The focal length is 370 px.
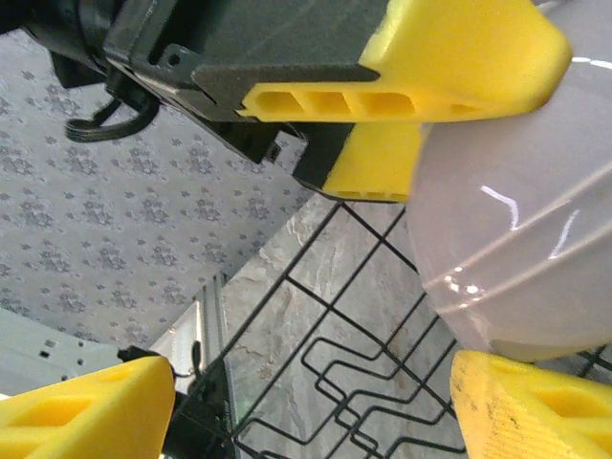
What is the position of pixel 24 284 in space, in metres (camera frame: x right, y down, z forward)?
(-0.476, 0.092, 0.621)

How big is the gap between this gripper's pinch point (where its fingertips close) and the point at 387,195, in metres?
0.090

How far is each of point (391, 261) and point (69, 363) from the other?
32.6 centimetres

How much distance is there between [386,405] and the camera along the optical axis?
31.1 cm

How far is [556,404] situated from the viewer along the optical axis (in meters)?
0.072

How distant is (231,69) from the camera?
73mm

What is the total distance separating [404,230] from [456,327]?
332mm

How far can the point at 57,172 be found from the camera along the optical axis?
559 millimetres

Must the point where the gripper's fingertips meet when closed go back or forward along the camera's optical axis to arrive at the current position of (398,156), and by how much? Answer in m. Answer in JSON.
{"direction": "forward", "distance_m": 0.067}

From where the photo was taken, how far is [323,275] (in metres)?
0.475

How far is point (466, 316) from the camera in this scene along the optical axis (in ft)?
0.308

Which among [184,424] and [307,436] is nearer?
[307,436]

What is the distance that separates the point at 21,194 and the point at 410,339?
0.592 metres

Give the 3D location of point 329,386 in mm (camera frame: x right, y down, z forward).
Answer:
(22, 154, 364)

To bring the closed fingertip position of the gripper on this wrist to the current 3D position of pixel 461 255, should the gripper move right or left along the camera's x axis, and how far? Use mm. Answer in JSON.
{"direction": "right", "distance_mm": 37}

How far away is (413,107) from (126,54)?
68 millimetres

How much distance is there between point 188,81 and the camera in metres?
0.081

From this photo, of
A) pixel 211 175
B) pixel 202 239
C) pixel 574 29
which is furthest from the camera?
pixel 202 239

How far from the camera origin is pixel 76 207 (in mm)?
588

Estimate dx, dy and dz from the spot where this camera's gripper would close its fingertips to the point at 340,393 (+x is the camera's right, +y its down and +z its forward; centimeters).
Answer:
(3.0, 11.8, 25.5)

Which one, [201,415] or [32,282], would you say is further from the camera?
[32,282]

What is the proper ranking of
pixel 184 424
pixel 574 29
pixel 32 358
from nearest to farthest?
pixel 574 29 → pixel 32 358 → pixel 184 424

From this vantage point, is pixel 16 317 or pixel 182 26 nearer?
pixel 182 26

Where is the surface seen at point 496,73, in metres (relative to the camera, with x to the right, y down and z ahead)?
(0.036, -0.030, 0.070)

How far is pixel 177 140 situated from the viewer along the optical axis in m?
0.584

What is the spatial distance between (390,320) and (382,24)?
32.8 centimetres

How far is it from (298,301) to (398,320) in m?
0.159
